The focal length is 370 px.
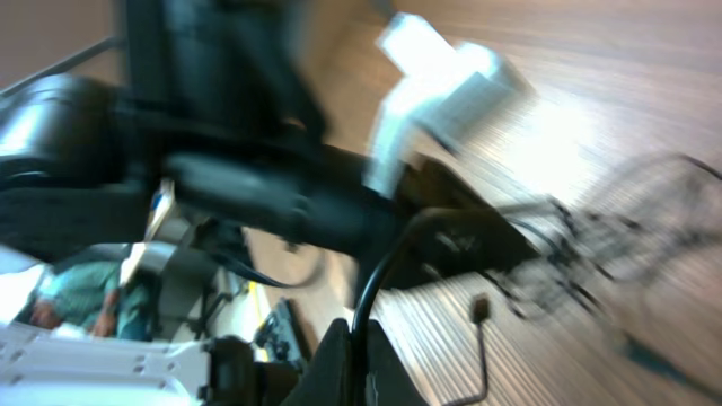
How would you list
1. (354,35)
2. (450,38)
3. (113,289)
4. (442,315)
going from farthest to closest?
(113,289), (354,35), (450,38), (442,315)

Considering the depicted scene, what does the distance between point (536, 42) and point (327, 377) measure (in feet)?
1.55

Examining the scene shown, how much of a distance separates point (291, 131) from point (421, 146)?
1.151 ft

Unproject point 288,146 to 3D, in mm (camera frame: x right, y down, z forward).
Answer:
(-33, -27, 177)

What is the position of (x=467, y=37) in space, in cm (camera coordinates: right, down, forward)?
(15.5, -23.1, 51.2)

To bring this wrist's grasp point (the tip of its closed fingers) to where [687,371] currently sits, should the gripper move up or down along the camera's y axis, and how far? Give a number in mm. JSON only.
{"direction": "down", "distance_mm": 78}

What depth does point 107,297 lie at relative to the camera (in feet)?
6.78

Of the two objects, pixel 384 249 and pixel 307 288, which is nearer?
pixel 384 249

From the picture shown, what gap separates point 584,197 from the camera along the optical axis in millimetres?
325

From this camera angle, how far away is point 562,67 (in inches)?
15.26

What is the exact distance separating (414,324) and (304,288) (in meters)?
0.23

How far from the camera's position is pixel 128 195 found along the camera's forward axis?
158 millimetres

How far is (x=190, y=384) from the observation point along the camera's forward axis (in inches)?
14.21

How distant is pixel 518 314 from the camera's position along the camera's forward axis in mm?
333

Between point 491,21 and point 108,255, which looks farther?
point 108,255

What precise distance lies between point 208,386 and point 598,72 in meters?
0.50

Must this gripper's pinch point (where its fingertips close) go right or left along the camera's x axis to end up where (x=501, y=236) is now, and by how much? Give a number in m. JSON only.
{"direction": "right", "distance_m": 0.077}

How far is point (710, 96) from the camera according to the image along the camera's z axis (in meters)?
0.28

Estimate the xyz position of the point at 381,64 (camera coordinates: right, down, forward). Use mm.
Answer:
(44, -244, 650)

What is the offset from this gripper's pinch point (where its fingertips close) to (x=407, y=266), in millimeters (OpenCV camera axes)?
(26, -2, 93)

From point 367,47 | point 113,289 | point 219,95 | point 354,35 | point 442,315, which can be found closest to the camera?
point 219,95

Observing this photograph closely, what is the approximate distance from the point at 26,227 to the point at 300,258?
48.1cm

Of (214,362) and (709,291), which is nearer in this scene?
(709,291)

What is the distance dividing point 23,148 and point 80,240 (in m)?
0.05

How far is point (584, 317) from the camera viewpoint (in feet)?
0.96

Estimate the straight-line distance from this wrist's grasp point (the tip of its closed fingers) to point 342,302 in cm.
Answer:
43.0

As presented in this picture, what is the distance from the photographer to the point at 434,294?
0.41m
